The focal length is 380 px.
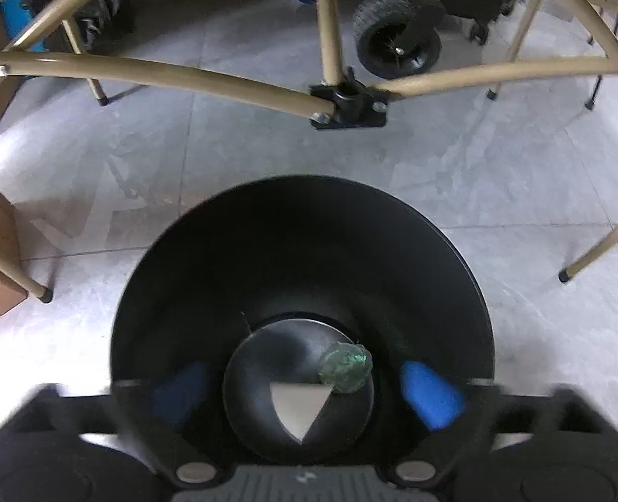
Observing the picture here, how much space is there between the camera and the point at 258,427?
398 millimetres

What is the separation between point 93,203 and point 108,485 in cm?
60.7

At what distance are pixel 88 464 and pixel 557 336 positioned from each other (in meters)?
0.608

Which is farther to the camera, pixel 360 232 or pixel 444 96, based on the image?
pixel 444 96

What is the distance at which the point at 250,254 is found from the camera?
0.297 meters

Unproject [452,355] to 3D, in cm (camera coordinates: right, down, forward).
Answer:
(9.8, 7.1, 23.7)

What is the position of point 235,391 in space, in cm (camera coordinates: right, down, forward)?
(-8.8, 16.7, 41.8)

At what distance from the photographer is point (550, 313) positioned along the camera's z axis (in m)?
0.493

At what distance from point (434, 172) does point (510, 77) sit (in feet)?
1.336

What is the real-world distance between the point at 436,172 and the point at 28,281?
654 mm

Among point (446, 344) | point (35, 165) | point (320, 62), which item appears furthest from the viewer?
point (320, 62)

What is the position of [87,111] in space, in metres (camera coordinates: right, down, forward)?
(-0.461, -0.298, 0.646)

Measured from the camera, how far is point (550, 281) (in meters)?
0.518

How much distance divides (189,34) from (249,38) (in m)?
0.159

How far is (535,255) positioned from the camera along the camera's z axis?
21.15 inches

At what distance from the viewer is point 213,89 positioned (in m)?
0.189

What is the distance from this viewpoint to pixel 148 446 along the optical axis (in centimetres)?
6.4

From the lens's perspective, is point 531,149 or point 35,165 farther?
point 531,149

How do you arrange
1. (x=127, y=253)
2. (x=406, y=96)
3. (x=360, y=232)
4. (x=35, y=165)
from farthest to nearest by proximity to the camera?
(x=35, y=165) > (x=127, y=253) > (x=360, y=232) > (x=406, y=96)

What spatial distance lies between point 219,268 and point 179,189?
326 mm

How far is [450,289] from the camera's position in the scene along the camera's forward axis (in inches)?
9.14

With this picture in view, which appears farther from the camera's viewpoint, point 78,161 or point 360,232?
point 78,161

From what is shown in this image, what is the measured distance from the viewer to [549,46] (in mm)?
882
